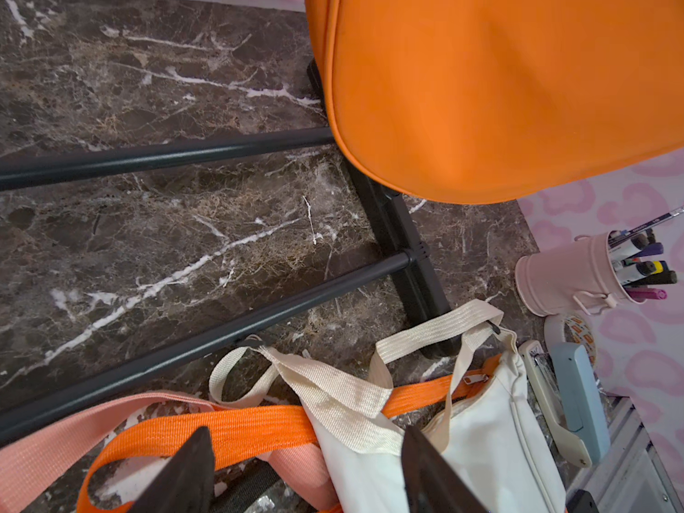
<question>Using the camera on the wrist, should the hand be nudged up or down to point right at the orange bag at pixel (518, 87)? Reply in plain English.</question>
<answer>Nudge it up.</answer>
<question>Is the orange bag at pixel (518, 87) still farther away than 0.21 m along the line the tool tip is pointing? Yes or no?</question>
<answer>No.</answer>
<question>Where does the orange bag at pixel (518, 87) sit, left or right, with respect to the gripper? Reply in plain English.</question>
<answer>Looks like right.</answer>
